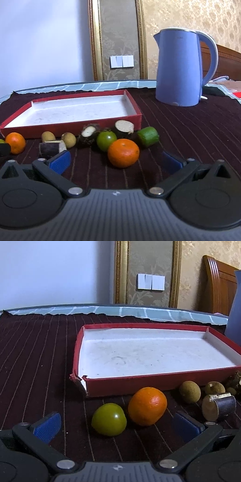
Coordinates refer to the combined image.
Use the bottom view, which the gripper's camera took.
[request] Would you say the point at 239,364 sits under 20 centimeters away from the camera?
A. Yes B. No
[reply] B
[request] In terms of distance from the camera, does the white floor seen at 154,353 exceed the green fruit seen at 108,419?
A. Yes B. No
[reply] A
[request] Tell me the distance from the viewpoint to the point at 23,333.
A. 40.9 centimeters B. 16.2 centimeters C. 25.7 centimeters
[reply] A
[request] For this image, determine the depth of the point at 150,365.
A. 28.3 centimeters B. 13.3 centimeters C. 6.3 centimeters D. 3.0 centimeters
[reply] A
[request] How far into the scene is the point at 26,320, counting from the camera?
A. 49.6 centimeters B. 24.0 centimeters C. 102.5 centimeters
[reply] A
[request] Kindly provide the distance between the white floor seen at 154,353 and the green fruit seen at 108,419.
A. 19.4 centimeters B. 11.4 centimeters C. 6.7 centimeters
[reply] A
